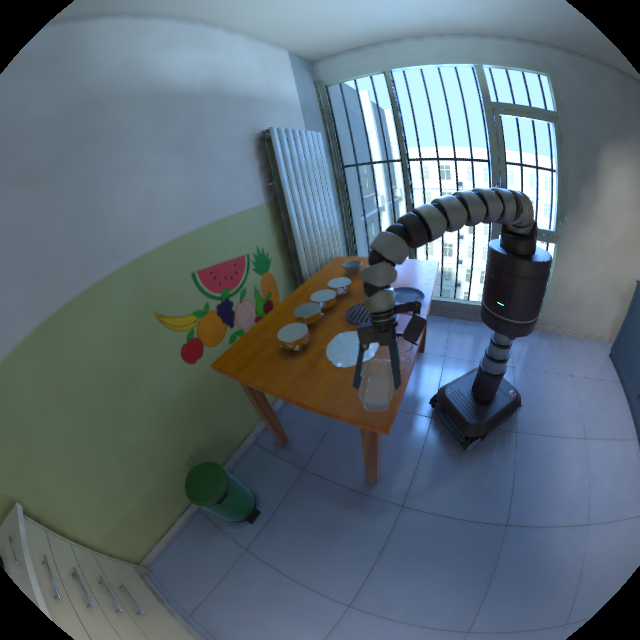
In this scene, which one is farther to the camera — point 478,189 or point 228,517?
point 228,517

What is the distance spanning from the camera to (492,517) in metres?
0.710

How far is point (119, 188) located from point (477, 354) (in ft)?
7.990

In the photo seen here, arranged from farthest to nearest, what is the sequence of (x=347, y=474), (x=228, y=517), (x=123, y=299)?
(x=347, y=474)
(x=228, y=517)
(x=123, y=299)

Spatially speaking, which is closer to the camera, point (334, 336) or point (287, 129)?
point (334, 336)

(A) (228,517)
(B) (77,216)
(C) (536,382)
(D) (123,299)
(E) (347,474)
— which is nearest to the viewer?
(B) (77,216)

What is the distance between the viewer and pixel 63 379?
1.640 feet

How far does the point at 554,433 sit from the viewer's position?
911mm

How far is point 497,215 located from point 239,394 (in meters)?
1.455

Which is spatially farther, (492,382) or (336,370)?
(492,382)

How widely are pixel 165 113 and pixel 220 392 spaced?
1420mm

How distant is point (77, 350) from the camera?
1.825 feet

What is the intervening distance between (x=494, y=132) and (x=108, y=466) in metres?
3.011

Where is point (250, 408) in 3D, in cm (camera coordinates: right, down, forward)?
(-43.7, 55.7, 141.8)

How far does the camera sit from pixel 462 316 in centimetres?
206.8

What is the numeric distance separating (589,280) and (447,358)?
159.9 centimetres

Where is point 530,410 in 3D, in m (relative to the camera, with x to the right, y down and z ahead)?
(1.420, 0.610, 1.122)

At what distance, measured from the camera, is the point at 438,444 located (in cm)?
118.3

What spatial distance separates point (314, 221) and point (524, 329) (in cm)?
141.2

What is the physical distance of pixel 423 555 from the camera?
67.8 centimetres

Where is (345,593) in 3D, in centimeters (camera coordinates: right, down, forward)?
(11.6, 124.3, 58.9)

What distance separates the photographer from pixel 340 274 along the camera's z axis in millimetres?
1564

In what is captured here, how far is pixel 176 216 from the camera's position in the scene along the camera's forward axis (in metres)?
0.850
